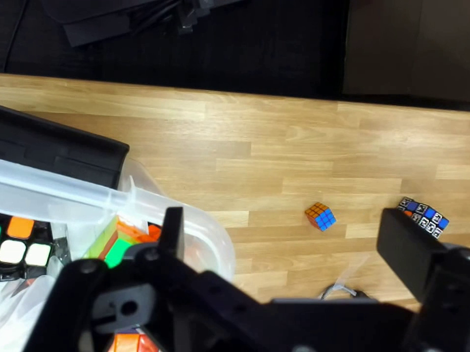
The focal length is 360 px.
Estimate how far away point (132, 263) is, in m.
0.117
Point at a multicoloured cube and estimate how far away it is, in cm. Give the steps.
Position in the image: (319, 214)
Edge pixels: (312, 205), (328, 227)
Size in pixels = sqrt((328 - 312)^2 + (227 - 205)^2) = 27 px
Actual size: about 4.3 cm
Distance from the camera = focal length * actual size / size in pixels = 360 * 4.3 / 27 = 57.3 cm
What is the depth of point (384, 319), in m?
0.090
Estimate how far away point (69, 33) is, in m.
1.050
